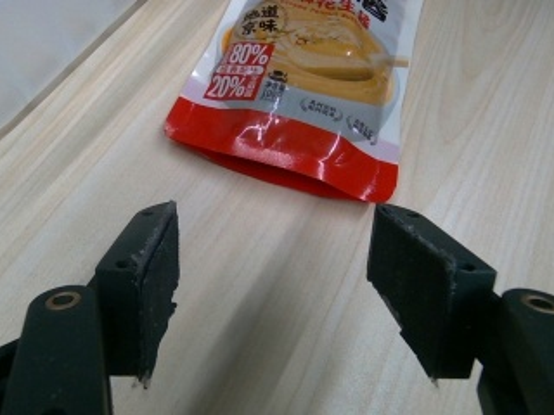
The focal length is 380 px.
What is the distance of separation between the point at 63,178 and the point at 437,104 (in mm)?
165

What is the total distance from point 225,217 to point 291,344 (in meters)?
0.051

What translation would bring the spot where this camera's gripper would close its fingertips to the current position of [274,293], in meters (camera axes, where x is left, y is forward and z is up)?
(0.001, 0.020, -0.024)

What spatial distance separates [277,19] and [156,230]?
0.119m

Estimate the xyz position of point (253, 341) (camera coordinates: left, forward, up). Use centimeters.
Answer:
(0.8, 12.5, -4.5)

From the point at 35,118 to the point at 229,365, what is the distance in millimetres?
124

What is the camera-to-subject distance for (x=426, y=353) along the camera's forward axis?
7.8 cm

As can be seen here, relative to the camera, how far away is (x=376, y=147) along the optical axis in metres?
0.148

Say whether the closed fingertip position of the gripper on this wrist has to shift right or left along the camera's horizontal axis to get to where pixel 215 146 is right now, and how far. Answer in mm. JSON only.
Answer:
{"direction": "left", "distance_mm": 23}

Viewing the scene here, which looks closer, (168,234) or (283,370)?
(168,234)

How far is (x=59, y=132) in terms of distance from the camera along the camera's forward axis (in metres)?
0.144

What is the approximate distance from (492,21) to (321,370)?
0.202 metres

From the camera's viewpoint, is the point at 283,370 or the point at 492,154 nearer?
the point at 283,370

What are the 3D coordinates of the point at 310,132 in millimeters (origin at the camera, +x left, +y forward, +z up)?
(-12, 138, 27)

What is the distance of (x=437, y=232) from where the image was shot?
0.085 metres

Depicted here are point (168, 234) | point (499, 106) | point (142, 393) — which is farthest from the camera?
point (499, 106)

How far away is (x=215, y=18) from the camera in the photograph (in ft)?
0.596

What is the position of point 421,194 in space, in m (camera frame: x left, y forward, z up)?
(-0.058, 0.159, 0.005)

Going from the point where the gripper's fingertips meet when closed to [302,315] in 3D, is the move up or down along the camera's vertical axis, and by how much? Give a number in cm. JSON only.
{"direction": "down", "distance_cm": 3.1}

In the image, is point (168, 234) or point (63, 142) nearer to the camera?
point (168, 234)

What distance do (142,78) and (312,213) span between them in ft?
0.312

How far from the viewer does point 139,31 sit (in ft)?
0.560

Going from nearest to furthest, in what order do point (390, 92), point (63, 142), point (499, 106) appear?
point (63, 142), point (390, 92), point (499, 106)

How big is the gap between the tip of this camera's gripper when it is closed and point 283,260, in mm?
28

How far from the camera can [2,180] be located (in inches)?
5.20

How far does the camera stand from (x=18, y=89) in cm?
12.8

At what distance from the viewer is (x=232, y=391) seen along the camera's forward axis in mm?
118
